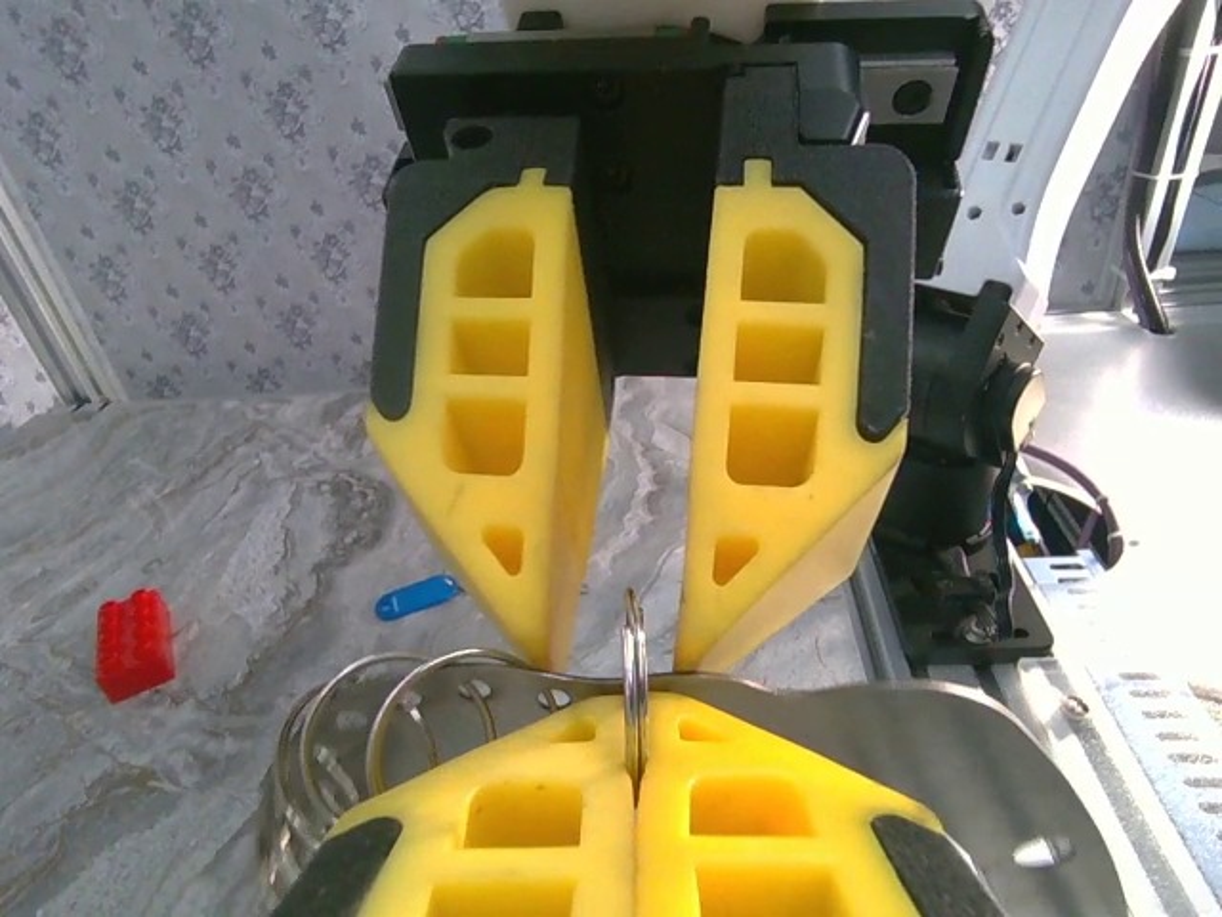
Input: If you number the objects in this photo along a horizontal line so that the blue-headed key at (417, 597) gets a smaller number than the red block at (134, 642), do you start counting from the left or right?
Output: right
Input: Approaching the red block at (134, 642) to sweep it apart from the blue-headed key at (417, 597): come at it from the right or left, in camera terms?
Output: right
